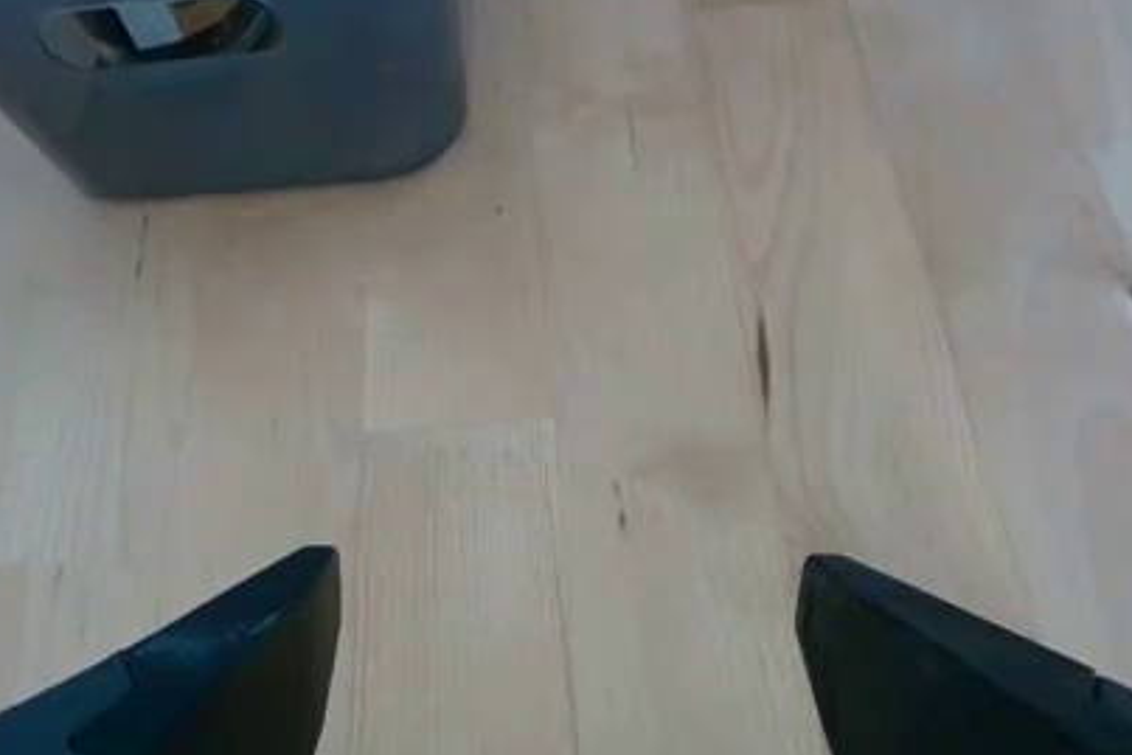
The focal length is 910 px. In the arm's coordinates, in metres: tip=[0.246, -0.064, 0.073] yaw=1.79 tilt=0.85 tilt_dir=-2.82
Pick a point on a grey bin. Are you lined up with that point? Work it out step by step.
Grey bin: pixel (332, 108)
Spot straight below the gripper: (572, 733)
Offset right in the image ≈ -0.052 m
Offset up in the image ≈ 0.144 m
Image right, in the arm's axes = (cos(yaw), sin(yaw)) = (cos(1.79), sin(1.79)) = (-0.217, 0.976)
Image up, in the arm's axes = (-sin(yaw), cos(yaw)) = (-0.976, -0.217)
Move = offset right × image right + offset up × image up = -0.052 × (-0.217, 0.976) + 0.144 × (-0.976, -0.217) = (-0.129, -0.082) m
Target = tip + move = (0.246, -0.064) + (-0.129, -0.082) = (0.117, -0.146) m
Distance to move = √((-0.129)² + (-0.082)²) = 0.153 m
Lined up (within 0.02 m)? 0.153 ≥ 0.02, so no
